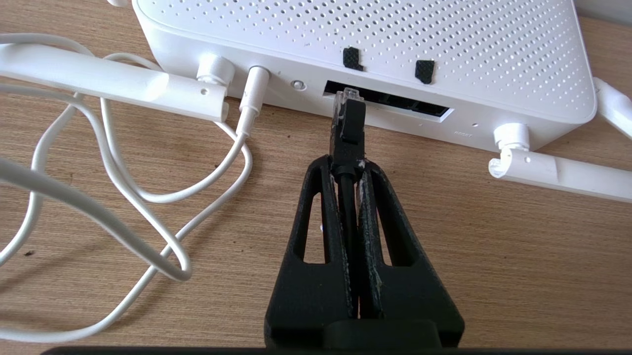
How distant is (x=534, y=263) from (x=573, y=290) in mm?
20

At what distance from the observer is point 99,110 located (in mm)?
130

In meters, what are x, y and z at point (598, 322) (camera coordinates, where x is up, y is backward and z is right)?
(-0.060, -0.134, 0.120)

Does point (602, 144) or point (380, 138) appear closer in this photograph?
point (380, 138)

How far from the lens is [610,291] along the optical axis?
14.1 centimetres

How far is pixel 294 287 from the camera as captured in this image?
73 millimetres

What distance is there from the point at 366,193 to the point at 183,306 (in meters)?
0.08

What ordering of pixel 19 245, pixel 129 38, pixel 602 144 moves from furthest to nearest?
pixel 602 144, pixel 129 38, pixel 19 245

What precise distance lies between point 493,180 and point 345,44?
94mm

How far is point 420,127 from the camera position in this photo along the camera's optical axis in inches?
5.65

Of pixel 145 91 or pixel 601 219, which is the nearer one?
pixel 145 91

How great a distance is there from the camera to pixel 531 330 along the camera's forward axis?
12.9cm

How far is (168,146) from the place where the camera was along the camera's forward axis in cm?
13.1

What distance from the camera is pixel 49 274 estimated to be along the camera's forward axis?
0.357 feet

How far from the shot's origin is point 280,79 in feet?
0.41

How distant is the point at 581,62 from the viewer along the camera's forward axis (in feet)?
0.45

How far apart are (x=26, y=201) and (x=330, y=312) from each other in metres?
0.12

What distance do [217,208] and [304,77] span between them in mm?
61

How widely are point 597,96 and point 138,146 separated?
0.649 ft

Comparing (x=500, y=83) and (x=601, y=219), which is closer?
(x=500, y=83)

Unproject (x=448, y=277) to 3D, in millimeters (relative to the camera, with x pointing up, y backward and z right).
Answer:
(-40, -131, 54)

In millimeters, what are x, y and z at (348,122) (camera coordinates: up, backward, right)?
(21, -114, 11)

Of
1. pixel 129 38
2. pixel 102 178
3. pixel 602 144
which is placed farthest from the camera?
pixel 602 144
